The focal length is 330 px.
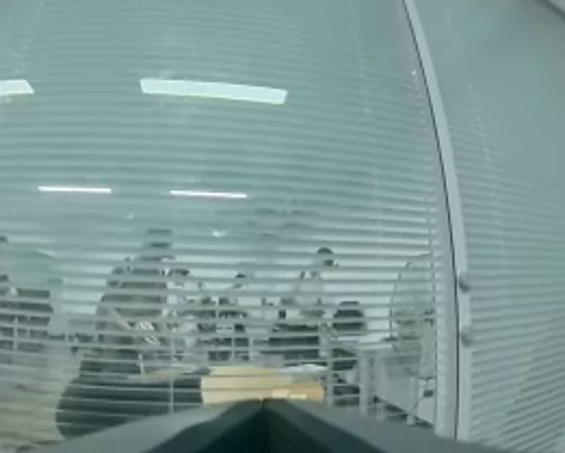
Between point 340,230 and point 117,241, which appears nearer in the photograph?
point 117,241

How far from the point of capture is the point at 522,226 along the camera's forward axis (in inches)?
27.07

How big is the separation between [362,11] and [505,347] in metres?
0.837

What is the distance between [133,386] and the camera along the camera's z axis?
45.2cm

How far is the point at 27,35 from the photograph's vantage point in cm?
52.2

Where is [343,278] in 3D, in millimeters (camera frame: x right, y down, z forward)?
(106, 90, 561)

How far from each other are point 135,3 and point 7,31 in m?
0.290

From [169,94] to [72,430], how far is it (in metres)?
0.611

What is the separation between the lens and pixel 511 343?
0.612 m

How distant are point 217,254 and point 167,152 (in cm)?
19.8

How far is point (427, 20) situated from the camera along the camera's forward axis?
2.520ft

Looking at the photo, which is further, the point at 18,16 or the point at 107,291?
the point at 18,16

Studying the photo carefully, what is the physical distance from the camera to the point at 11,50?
19.96 inches

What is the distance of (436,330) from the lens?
58.0cm

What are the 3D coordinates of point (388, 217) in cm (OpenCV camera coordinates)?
(20.0, -1.7, 60.6)

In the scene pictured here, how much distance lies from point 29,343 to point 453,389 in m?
0.764

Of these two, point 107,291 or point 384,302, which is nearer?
point 107,291

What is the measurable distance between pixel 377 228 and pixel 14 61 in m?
0.796

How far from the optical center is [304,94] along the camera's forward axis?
625 millimetres

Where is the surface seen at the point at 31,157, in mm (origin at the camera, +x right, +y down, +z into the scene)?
(-439, -127, 480)

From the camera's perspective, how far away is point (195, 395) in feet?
1.551
